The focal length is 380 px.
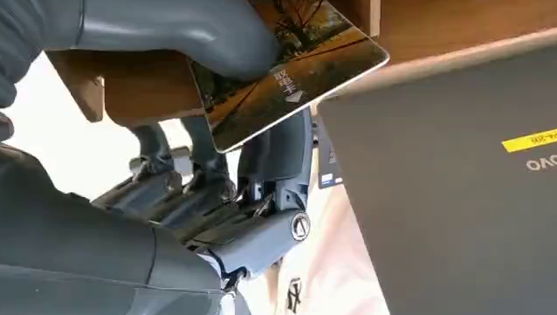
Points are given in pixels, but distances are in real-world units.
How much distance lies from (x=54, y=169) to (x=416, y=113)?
38.9cm

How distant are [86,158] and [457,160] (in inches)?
14.76

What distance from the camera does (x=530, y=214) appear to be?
29.0 cm

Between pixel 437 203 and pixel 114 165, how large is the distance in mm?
350

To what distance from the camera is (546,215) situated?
28.7 cm

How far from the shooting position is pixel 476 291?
10.39 inches

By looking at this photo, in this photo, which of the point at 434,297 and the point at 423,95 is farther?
the point at 423,95

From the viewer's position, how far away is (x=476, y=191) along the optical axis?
1.013 feet

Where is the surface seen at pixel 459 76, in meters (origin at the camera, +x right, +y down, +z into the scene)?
(0.187, -0.084, 0.388)

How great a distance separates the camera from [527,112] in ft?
1.137

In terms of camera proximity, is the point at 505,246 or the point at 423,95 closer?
the point at 505,246

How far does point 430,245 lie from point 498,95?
0.177 m

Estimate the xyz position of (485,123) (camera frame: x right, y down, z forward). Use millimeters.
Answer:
(191, -32, 348)

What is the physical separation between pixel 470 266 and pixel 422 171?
8.7cm

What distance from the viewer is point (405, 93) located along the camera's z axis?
388 millimetres

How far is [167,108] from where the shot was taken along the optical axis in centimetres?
13.8

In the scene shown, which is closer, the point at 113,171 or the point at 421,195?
the point at 421,195

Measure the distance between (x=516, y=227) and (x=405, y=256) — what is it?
8.6 cm

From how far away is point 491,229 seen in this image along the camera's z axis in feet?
0.944

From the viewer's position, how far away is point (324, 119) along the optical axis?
39.3 centimetres

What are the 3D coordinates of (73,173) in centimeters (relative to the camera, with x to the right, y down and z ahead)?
(-23.7, 1.8, 43.4)
